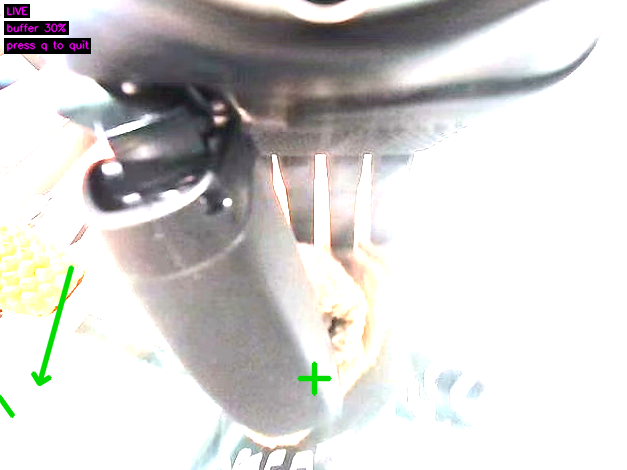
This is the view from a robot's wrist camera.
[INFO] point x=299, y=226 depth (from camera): 0.115 metres.
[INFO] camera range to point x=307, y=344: 0.076 metres.
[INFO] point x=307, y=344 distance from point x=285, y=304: 0.016 metres.
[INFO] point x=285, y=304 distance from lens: 0.067 metres.
